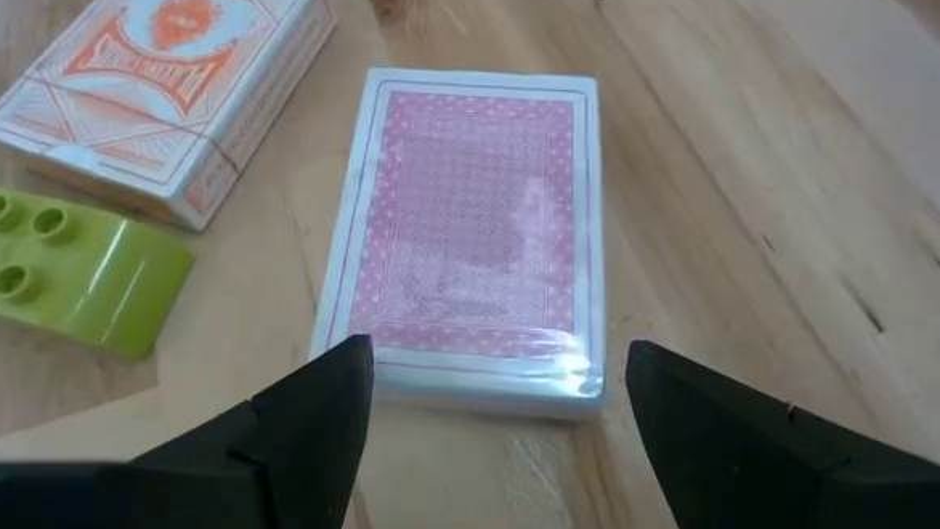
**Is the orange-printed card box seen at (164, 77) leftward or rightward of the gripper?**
Left.

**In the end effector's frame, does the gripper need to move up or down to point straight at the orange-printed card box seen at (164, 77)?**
Up.

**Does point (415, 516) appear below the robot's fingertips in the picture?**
Yes.

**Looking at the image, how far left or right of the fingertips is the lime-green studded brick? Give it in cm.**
10.7cm to the left.

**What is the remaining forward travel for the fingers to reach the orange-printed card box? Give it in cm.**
6.6cm.

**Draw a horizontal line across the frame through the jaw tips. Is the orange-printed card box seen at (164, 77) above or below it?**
Above.

